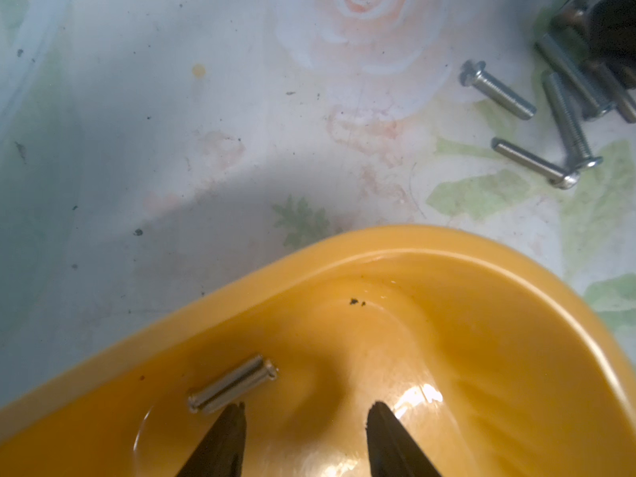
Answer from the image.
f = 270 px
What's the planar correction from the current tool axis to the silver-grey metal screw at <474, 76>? 7.5 cm right; 10.0 cm up
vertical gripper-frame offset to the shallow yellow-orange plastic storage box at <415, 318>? 1.7 cm up
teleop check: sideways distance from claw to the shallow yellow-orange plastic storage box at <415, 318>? 4.5 cm right
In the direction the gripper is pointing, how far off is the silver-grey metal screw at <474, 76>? 7.7 cm
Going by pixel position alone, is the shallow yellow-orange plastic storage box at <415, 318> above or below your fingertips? above
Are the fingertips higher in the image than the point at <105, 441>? yes
